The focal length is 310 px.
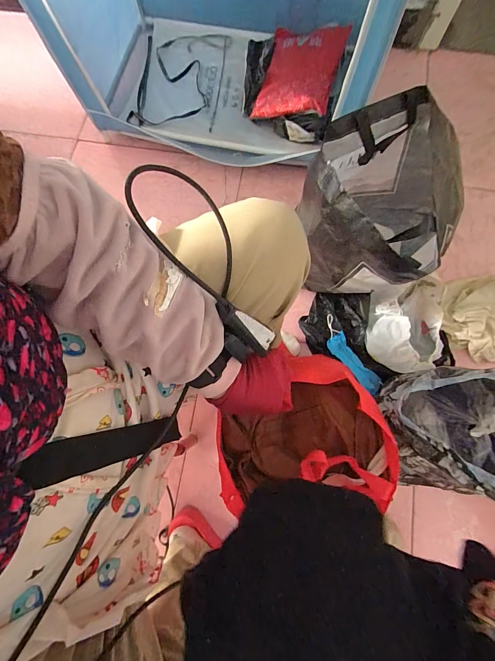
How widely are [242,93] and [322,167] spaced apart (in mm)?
591

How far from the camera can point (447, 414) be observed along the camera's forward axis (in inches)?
19.45

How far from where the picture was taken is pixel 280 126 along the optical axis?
83.2 centimetres

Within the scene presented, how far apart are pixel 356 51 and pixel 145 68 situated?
27.83 inches

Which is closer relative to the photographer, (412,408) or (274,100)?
(412,408)

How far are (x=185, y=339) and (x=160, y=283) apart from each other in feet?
0.168

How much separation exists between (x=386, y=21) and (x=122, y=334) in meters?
0.667

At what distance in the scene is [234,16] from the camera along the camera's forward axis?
101.4cm

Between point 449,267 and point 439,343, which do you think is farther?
point 449,267

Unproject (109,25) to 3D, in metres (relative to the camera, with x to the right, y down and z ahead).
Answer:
(-0.370, -0.819, 0.828)

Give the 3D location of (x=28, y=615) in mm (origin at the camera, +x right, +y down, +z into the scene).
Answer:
(-183, 238, 257)

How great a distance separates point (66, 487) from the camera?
0.826ft

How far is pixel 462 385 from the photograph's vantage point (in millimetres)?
499

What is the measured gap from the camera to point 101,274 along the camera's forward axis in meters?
0.216

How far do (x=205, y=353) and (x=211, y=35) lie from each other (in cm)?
110.0

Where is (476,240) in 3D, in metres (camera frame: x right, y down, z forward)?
(0.611, -0.239, 0.821)

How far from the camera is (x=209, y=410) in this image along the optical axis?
728 mm

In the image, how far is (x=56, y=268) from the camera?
217 millimetres

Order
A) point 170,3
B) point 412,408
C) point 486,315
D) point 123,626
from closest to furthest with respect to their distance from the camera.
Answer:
point 123,626 → point 412,408 → point 486,315 → point 170,3

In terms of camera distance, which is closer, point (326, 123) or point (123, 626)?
point (123, 626)

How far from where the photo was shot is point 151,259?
0.783 feet

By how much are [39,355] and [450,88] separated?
126.3cm

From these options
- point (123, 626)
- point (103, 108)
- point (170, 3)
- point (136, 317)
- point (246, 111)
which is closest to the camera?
point (136, 317)
